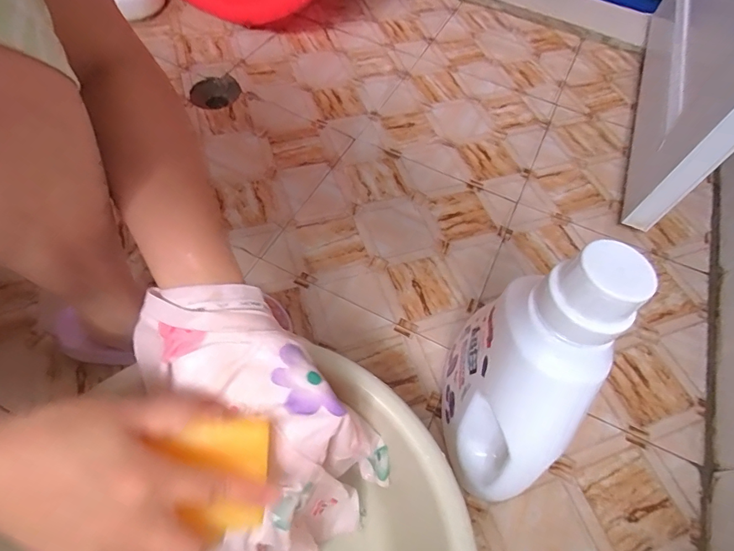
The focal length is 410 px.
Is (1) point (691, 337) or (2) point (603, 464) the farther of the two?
(1) point (691, 337)

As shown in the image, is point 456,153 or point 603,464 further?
point 456,153

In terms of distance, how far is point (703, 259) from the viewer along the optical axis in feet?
2.06

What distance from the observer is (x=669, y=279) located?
1.978ft

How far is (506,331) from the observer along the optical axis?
0.32 metres

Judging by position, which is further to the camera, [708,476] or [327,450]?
[708,476]

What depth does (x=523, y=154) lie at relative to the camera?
0.73 m

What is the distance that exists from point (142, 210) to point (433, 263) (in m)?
0.40

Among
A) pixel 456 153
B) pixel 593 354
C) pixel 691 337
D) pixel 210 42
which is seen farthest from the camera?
pixel 210 42

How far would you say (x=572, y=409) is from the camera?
11.27 inches

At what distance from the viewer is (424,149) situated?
2.388ft

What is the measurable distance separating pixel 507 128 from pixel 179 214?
2.139 ft

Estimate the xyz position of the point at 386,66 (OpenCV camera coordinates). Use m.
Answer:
(0.041, -0.434, 0.853)

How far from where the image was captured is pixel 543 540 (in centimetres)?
42.0

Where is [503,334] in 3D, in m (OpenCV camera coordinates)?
(0.106, 0.046, 0.319)

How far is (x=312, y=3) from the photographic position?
954 mm

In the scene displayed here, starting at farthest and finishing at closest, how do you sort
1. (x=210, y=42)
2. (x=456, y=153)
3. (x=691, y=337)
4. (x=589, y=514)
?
1. (x=210, y=42)
2. (x=456, y=153)
3. (x=691, y=337)
4. (x=589, y=514)

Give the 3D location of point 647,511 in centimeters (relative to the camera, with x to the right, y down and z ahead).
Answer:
(30.0, 25.2, 43.9)

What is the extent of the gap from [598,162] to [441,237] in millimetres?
359

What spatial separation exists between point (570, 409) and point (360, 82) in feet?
2.36

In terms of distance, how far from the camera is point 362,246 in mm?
605

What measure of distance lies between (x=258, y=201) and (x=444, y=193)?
29.9 centimetres

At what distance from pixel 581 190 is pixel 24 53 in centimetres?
73.0
